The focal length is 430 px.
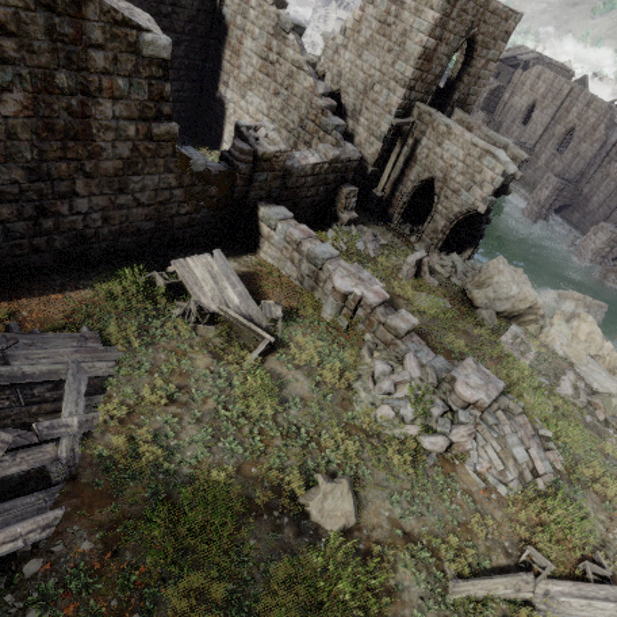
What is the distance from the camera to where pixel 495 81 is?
6171 cm

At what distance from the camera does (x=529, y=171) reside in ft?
164

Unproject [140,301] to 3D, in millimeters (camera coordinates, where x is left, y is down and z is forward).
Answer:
(4535, -147, 11963)

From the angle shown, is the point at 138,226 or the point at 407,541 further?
the point at 138,226

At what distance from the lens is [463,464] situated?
1027 cm

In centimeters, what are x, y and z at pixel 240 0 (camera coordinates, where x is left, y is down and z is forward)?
(287, -1302, 1975)

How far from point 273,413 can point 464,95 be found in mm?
20676

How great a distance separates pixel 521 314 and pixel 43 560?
17809 mm

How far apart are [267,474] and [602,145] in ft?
155

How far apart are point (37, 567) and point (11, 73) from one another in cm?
881

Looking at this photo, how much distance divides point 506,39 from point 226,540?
25311mm

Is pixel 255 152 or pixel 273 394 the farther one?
pixel 255 152

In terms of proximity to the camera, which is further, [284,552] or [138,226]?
[138,226]

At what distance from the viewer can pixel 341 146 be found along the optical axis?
18.1 metres

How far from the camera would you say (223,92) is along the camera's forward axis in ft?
71.6

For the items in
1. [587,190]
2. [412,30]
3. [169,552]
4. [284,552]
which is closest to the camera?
[169,552]

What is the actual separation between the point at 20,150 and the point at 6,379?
5003 millimetres

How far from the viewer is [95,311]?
36.2ft

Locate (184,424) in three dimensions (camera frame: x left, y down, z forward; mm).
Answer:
(2616, 2487, 9132)

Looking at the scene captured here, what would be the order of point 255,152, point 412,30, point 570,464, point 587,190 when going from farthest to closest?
point 587,190
point 412,30
point 255,152
point 570,464

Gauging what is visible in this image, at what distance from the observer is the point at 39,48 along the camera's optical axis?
8927 mm

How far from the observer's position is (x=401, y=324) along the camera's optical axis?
1239 centimetres

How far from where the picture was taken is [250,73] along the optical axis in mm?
20334
